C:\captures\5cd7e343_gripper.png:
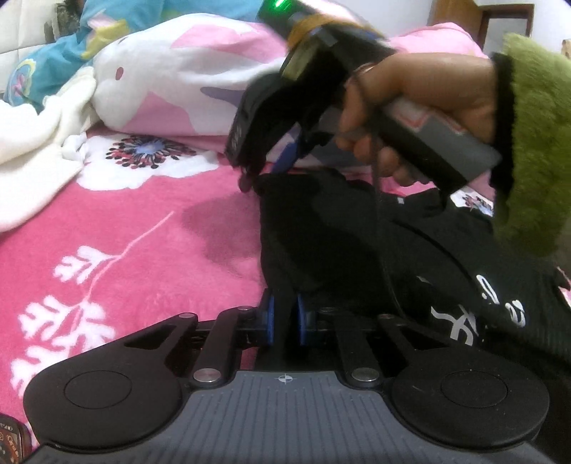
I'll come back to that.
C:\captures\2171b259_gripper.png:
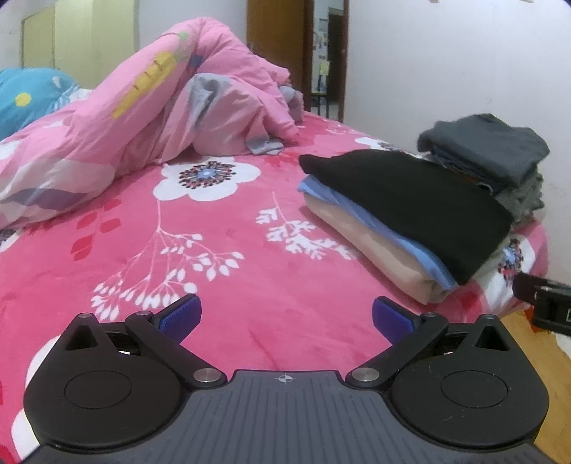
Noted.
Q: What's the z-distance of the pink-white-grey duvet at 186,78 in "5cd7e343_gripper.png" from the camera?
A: 26.8 cm.
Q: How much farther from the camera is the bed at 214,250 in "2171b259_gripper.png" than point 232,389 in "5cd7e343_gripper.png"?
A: 29.8 cm.
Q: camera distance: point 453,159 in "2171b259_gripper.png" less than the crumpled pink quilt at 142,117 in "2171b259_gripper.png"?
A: Yes.
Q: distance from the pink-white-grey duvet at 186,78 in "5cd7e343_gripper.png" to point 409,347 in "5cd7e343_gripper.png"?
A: 33.8 cm.
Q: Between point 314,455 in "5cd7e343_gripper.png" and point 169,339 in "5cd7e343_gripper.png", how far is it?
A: 5.8 cm.
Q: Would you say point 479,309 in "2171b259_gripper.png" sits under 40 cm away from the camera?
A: Yes.
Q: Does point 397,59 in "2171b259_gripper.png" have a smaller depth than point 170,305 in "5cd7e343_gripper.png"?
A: No.
